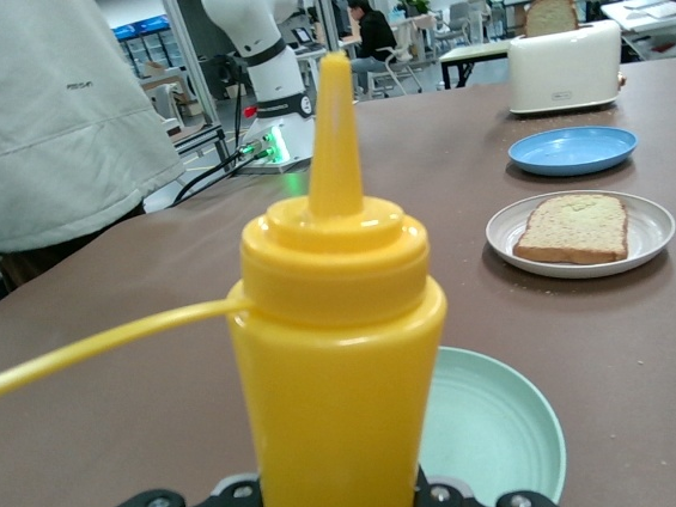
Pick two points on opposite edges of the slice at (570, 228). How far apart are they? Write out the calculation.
Real size ≈ 10.5 cm
Opposite edges: (527, 228), (626, 228)
Apparent size = 626 - 527 = 99 px
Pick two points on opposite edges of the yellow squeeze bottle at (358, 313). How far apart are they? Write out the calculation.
Real size ≈ 3.9 cm
Opposite edges: (233, 313), (444, 313)
Apparent size = 444 - 233 = 211 px
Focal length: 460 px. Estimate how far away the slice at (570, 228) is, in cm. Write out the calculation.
Distance = focal length · real size / apparent size = 460 · 10.5 / 99 = 48.8 cm
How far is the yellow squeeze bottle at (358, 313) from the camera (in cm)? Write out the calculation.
Distance = focal length · real size / apparent size = 460 · 3.9 / 211 = 8.5 cm
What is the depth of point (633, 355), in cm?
37.2
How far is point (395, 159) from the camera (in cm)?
97.3
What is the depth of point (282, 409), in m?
0.08
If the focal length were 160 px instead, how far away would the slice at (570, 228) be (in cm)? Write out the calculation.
Distance = focal length · real size / apparent size = 160 · 10.5 / 99 = 17.0 cm
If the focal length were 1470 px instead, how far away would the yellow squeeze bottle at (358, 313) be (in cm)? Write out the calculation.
Distance = focal length · real size / apparent size = 1470 · 3.9 / 211 = 27.2 cm
